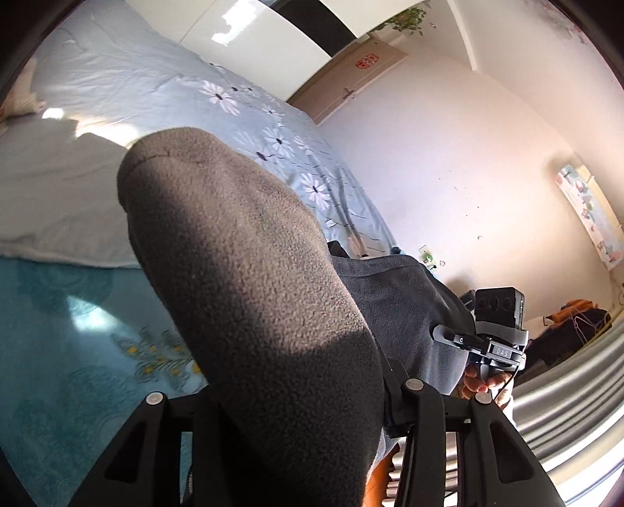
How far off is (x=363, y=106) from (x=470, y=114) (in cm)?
127.4

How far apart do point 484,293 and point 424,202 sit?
6.356ft

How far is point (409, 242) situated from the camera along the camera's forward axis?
6.657 ft

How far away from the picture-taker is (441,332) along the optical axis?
227 mm

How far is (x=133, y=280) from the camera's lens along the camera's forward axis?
227 mm

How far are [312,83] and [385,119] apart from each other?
1.52 meters

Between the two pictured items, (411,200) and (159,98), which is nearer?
(159,98)

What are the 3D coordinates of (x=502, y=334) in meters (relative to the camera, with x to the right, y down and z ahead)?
(0.224, 0.071, 0.217)

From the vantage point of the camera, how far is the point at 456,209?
5.724 feet

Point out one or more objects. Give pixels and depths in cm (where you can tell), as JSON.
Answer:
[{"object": "door", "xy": [351, 78], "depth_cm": 233.0}, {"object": "dark grey fleece garment", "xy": [250, 281]}]

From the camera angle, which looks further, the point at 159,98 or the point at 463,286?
the point at 463,286

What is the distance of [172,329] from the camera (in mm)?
241

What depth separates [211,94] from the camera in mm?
637

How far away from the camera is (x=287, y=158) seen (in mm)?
763

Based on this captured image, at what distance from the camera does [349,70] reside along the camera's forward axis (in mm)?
2340

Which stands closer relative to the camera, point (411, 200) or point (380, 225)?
point (380, 225)

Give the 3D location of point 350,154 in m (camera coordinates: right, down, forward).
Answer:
(0.390, -1.358, 2.437)

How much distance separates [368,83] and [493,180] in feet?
6.30
